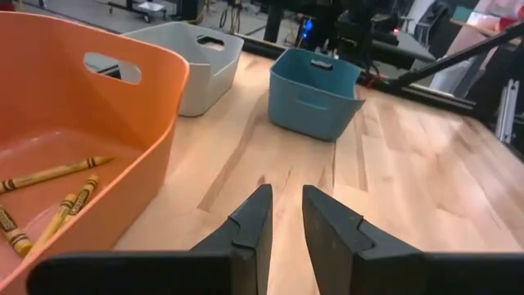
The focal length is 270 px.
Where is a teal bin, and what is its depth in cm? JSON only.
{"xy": [315, 105], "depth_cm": 36.8}
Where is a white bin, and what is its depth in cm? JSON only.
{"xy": [210, 83], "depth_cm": 36.6}
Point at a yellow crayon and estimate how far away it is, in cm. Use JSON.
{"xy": [13, 183], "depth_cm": 22.0}
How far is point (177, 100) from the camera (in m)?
0.214
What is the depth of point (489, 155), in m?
0.497
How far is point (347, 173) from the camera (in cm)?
35.0
